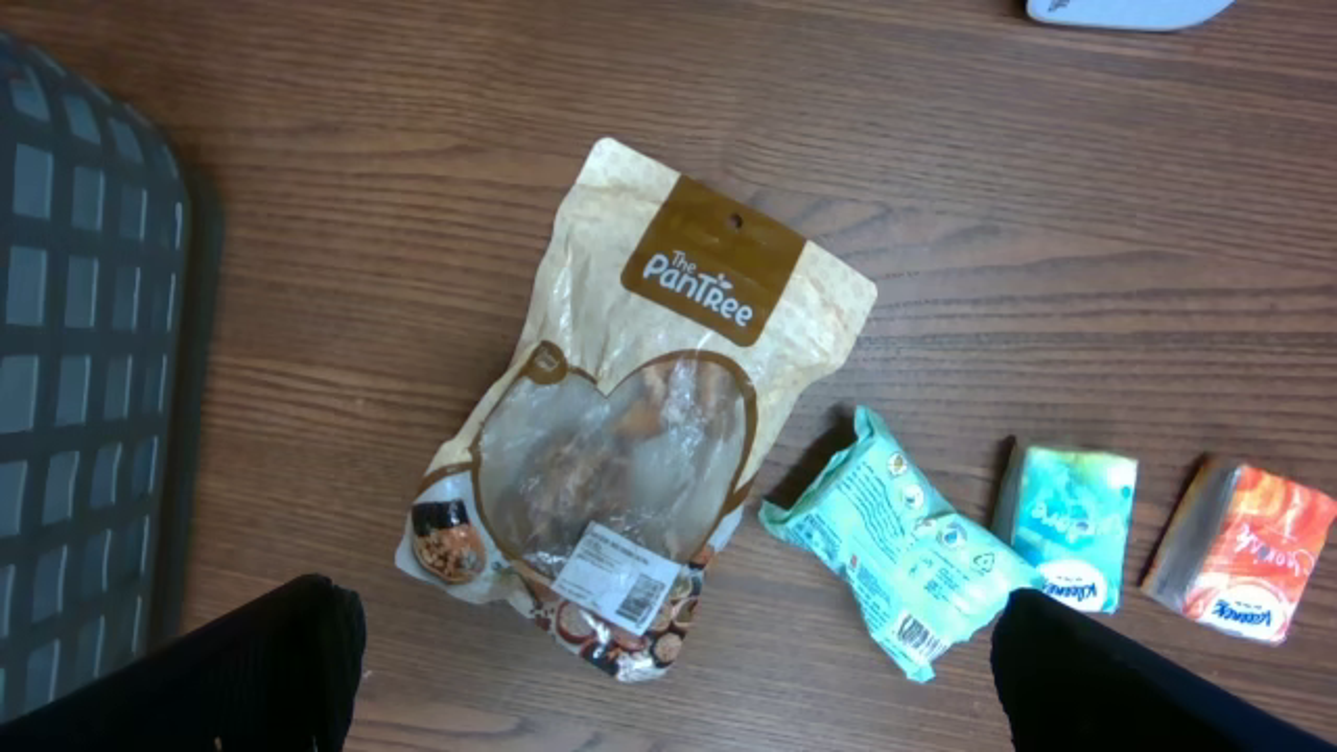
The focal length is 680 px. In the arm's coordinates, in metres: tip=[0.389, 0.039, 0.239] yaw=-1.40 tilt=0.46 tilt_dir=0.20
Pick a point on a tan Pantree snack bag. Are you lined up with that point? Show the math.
Tan Pantree snack bag: at (698, 312)
Where the gripper would land: (675, 452)
Error right in the picture ≈ 0.010 m
Error up in the picture ≈ 0.063 m
Picture right, in the arm's axes = (cos(yaw), sin(yaw)) = (cos(-1.40), sin(-1.40)) = (0.170, -0.985)
Picture up, in the arm's axes = (-sin(yaw), cos(yaw)) = (0.985, 0.170)
Move = error right * picture right + error up * picture up = 0.010 * (0.170, -0.985) + 0.063 * (0.985, 0.170) = (0.064, 0.001) m
New position = tip + move = (0.389, 0.039) + (0.064, 0.001) = (0.453, 0.040) m
Length of the move = sqrt(0.064^2 + 0.001^2) = 0.064 m
Lined up (within 0.02 m)? 0.064 >= 0.02, so no
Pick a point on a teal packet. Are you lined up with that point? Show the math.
Teal packet: at (930, 571)
Where the gripper would land: (675, 452)
Error right in the picture ≈ 0.118 m
Error up in the picture ≈ -0.054 m
Picture right, in the arm's axes = (cos(yaw), sin(yaw)) = (cos(-1.40), sin(-1.40)) = (0.170, -0.985)
Picture up, in the arm's axes = (-sin(yaw), cos(yaw)) = (0.985, 0.170)
Move = error right * picture right + error up * picture up = 0.118 * (0.170, -0.985) + (-0.054) * (0.985, 0.170) = (-0.033, -0.125) m
New position = tip + move = (0.389, 0.039) + (-0.033, -0.125) = (0.356, -0.086) m
Length of the move = sqrt((-0.033)^2 + (-0.125)^2) = 0.129 m
Lined up (within 0.02 m)? 0.129 >= 0.02, so no
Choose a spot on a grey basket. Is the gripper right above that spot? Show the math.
Grey basket: at (95, 191)
Where the gripper would land: (675, 452)
Error right in the picture ≈ -0.215 m
Error up in the picture ≈ 0.101 m
Picture right, in the arm's axes = (cos(yaw), sin(yaw)) = (cos(-1.40), sin(-1.40)) = (0.170, -0.985)
Picture up, in the arm's axes = (-sin(yaw), cos(yaw)) = (0.985, 0.170)
Move = error right * picture right + error up * picture up = -0.215 * (0.170, -0.985) + 0.101 * (0.985, 0.170) = (0.063, 0.229) m
New position = tip + move = (0.389, 0.039) + (0.063, 0.229) = (0.452, 0.268) m
Length of the move = sqrt(0.063^2 + 0.229^2) = 0.238 m
Lined up (within 0.02 m)? 0.238 >= 0.02, so no
